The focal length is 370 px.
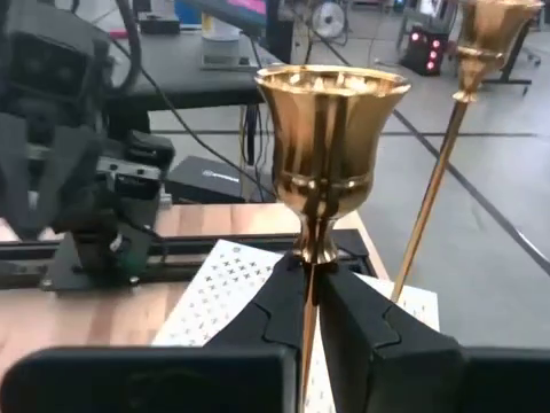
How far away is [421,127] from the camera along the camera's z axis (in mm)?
3284

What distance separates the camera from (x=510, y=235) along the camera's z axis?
211.9cm

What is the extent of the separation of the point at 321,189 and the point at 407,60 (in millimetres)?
5186

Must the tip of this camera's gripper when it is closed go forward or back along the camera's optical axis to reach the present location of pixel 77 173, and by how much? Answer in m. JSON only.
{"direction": "forward", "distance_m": 0.128}

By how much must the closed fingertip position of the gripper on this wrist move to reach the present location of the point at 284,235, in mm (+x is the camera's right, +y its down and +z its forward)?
(5, 27, 483)

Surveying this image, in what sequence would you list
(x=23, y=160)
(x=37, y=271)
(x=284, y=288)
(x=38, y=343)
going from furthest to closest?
1. (x=37, y=271)
2. (x=38, y=343)
3. (x=23, y=160)
4. (x=284, y=288)

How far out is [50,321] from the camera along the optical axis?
0.450 metres

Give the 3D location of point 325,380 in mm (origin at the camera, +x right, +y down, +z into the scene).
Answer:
(38, 128, 272)

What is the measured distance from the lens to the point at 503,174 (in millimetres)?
2677

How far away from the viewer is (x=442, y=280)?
5.935ft

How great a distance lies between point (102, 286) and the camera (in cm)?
48.2

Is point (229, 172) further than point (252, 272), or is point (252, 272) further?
point (229, 172)

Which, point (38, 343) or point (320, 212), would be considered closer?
point (320, 212)

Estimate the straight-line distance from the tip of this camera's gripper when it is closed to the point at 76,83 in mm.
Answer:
220

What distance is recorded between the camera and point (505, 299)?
1.721 metres

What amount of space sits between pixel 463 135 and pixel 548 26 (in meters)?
4.017

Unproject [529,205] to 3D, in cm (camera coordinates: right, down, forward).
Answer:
(164.7, -0.4, 237.6)

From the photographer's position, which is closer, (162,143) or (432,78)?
(162,143)

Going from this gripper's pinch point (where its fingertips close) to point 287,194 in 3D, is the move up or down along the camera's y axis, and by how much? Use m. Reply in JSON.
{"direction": "up", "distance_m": 0.022}

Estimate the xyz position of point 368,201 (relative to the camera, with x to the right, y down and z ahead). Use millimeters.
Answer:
(579, -32, 2302)

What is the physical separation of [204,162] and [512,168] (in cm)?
229.2

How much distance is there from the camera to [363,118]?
85mm

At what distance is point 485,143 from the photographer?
3.089m

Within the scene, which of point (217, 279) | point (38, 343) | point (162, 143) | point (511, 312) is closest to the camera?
point (162, 143)

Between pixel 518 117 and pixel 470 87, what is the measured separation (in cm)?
417.4

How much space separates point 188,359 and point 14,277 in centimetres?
56.2

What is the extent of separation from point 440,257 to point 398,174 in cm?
81.4
